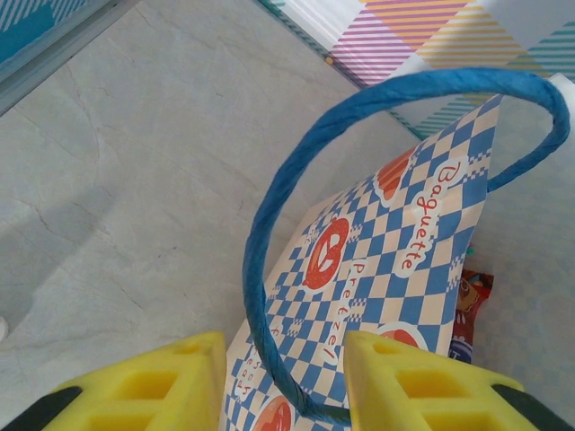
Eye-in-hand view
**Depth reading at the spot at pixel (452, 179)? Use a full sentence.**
The photo places the spot at pixel (452, 179) at a depth of 14.5cm.

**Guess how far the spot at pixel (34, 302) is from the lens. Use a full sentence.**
Seen from the camera, the spot at pixel (34, 302) lies at a depth of 28.5cm.

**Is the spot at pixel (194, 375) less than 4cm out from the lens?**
no

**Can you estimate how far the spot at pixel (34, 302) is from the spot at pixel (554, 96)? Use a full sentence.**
The Euclidean distance from the spot at pixel (554, 96) to the spot at pixel (34, 302) measures 34.8cm.

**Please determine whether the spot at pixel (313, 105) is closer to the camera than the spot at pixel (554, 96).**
no

